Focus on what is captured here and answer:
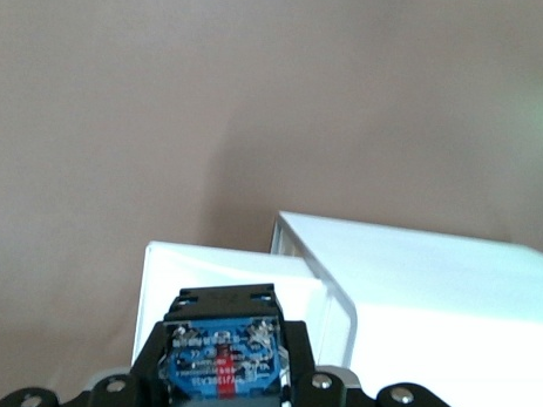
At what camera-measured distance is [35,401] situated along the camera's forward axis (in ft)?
0.36

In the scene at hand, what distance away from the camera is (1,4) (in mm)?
458

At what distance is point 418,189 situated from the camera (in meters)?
0.60

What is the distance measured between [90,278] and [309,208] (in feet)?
0.92

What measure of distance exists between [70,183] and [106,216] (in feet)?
0.18

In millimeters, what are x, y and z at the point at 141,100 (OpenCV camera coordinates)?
(-149, -118, 509)

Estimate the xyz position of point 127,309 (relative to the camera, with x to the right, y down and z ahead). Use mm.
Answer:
(-180, 131, 567)

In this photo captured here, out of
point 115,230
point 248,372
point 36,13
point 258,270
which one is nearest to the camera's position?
point 248,372

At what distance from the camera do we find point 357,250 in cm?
45.0

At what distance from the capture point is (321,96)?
545mm

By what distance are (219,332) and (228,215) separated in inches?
16.79

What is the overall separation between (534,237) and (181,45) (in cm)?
54.5

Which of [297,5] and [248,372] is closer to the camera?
[248,372]

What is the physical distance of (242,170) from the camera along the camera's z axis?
0.55m

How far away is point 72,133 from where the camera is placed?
504 mm

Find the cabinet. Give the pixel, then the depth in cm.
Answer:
[445,305], 33.9 cm

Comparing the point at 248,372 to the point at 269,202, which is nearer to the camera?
the point at 248,372

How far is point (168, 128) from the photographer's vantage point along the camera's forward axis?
1.712 ft
